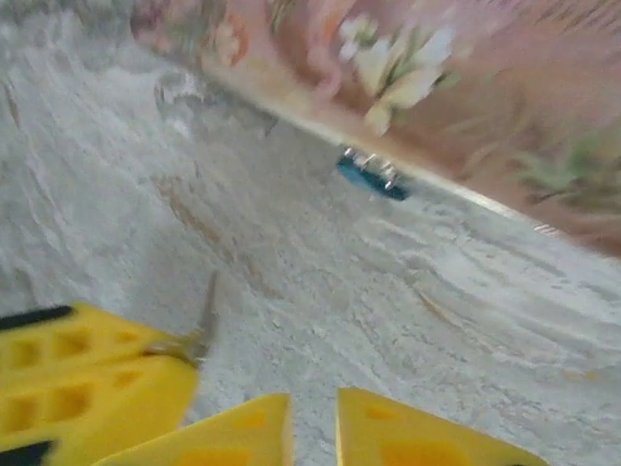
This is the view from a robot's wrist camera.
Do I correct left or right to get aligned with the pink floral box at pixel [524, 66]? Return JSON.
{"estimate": "right"}
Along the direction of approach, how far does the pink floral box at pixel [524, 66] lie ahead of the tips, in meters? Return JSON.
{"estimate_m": 0.058}
